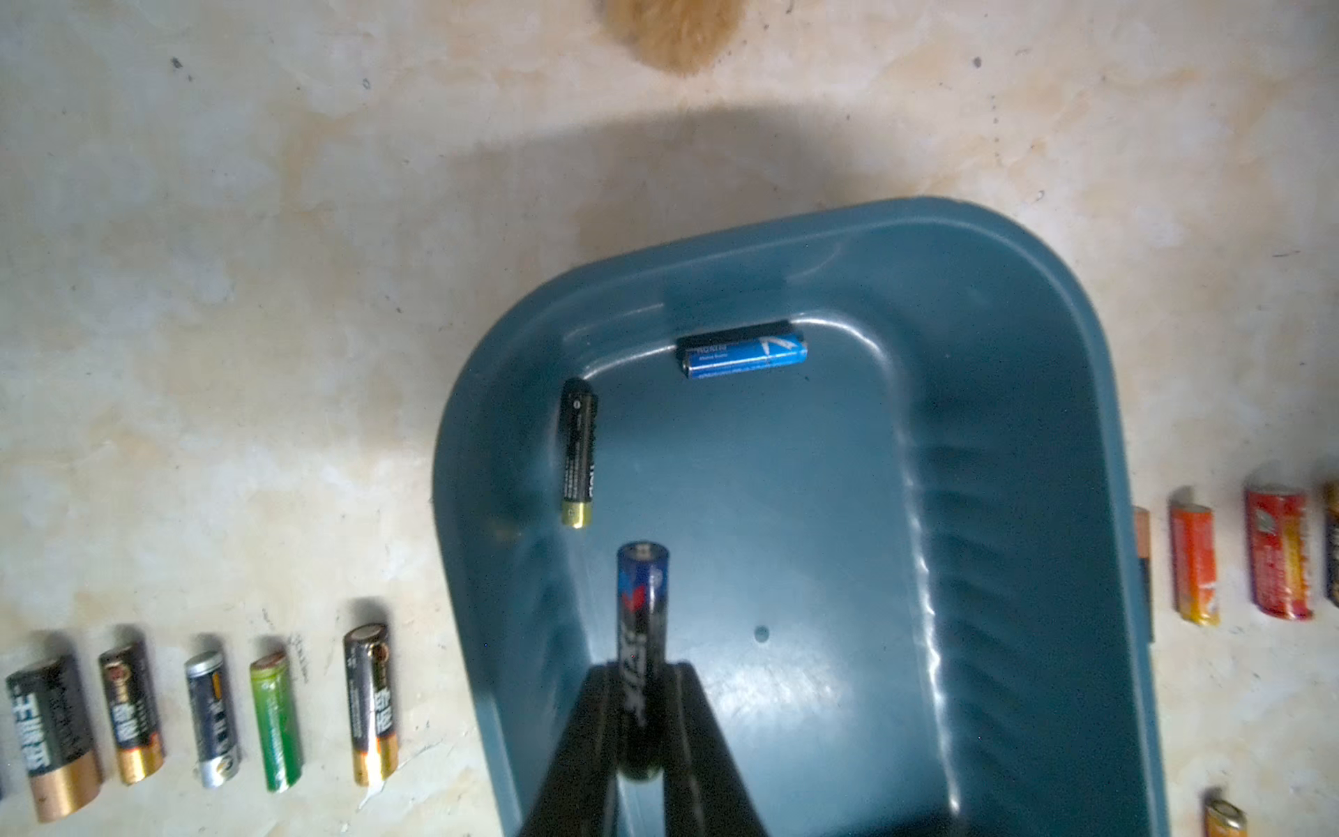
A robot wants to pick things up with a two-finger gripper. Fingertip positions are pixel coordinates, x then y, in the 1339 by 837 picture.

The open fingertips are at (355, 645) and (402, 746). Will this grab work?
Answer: No

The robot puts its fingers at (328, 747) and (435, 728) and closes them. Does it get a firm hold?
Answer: Yes

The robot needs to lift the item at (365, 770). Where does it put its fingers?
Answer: [[328, 697], [428, 692]]

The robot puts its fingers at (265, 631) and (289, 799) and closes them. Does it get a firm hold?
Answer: Yes

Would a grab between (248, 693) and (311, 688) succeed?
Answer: Yes

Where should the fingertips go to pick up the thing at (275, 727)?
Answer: [[261, 610], [302, 817]]

